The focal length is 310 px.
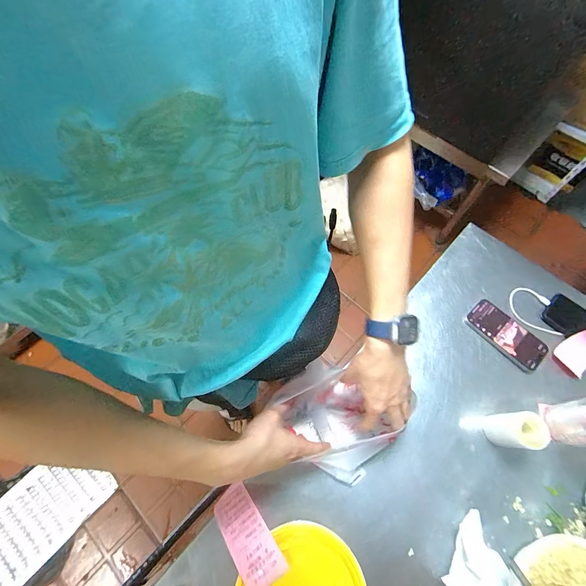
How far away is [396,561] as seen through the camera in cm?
46.1

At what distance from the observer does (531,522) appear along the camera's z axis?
0.481 m

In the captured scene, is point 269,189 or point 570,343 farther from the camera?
point 570,343

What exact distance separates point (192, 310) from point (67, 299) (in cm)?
9.1

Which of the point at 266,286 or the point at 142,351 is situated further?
the point at 266,286

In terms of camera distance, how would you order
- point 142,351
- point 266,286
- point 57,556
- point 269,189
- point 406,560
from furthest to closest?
point 57,556, point 406,560, point 266,286, point 142,351, point 269,189

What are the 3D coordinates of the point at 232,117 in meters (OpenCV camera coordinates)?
(-0.035, -0.100, 0.176)

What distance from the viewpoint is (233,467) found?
0.343m

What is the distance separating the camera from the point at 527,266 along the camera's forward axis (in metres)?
0.672

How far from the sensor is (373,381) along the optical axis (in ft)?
1.311

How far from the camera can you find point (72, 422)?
0.286 meters

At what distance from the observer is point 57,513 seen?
3.689 ft

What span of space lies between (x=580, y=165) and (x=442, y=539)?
1993 millimetres

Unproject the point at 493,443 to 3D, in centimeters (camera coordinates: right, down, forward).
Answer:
(34.3, 25.8, 53.0)

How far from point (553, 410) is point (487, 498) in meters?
0.190

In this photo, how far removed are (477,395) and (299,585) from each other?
0.413 metres

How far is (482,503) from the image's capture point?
0.493 meters

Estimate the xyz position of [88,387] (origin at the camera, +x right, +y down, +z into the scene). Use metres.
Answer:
(-0.212, 0.099, 0.323)

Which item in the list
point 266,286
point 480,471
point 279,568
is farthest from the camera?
point 480,471

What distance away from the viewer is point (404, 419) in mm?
445

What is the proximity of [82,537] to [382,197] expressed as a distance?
1468 mm

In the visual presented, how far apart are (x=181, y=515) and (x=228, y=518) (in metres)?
0.898

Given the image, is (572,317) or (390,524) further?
(572,317)
